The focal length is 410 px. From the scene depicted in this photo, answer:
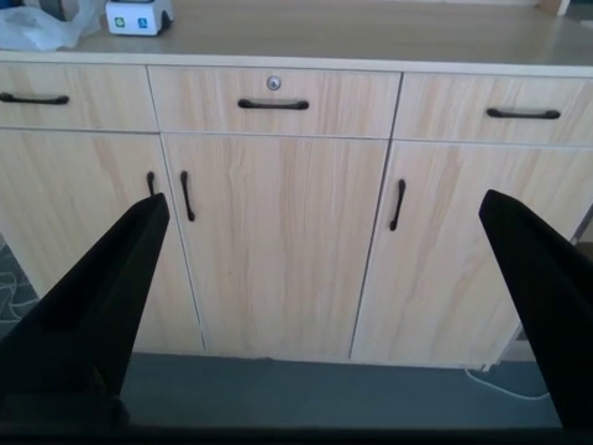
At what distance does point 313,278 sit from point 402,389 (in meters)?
0.486

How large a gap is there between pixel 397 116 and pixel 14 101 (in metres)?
0.676

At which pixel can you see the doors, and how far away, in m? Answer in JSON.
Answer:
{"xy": [273, 235], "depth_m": 0.902}

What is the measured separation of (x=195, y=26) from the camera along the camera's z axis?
75.4 cm

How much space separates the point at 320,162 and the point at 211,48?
275 millimetres

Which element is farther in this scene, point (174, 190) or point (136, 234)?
point (174, 190)

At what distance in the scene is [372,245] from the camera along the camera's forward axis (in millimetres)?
915

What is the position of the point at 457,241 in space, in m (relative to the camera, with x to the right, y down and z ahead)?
(0.361, 0.043, 0.902)

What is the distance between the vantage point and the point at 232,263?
3.182ft

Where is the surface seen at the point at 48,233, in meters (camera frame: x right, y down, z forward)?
(-0.574, 0.025, 0.936)

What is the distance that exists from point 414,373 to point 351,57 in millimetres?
955

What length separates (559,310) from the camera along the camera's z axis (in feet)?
0.287

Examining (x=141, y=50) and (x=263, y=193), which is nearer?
(x=141, y=50)

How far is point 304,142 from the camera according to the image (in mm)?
747

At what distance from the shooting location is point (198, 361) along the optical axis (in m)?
1.243

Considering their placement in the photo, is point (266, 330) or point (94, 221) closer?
point (94, 221)

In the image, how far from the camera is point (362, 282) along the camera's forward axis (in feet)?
3.261

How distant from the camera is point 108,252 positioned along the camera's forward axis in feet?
0.313
